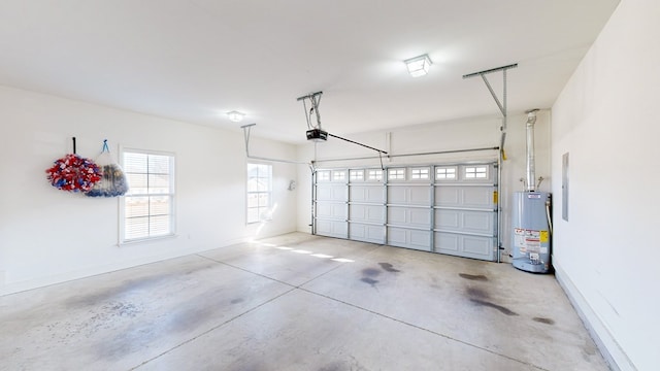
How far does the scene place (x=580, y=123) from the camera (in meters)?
2.93

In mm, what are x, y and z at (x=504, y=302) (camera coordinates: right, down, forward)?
(2255, 1510, 3283)

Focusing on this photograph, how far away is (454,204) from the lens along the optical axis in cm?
558

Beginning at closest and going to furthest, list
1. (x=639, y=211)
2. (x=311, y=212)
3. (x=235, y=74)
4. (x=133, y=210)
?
(x=639, y=211) < (x=235, y=74) < (x=133, y=210) < (x=311, y=212)

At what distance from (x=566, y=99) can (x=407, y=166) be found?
3.11 m

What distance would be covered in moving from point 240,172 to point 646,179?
258 inches

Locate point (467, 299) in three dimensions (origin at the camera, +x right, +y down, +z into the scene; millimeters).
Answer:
(1820, 1506, 3363)

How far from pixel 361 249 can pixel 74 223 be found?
5268 millimetres

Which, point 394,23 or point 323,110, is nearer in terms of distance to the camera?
point 394,23

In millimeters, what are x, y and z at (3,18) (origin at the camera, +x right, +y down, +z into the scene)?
(-2615, -1343, 2039)

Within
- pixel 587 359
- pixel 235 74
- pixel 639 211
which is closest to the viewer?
pixel 639 211

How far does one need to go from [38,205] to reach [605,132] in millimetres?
6911

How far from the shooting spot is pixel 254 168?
279 inches

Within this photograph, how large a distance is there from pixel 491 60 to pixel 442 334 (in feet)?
9.64

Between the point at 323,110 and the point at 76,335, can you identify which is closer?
the point at 76,335

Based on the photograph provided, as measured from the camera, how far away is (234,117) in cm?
476

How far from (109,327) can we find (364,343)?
8.81ft

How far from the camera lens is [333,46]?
98.4 inches

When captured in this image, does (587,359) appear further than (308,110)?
No

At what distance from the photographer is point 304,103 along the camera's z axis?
13.7 ft

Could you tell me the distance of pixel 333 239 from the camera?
282 inches

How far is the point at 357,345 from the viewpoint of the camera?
2387mm

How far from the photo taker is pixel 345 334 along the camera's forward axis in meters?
2.57
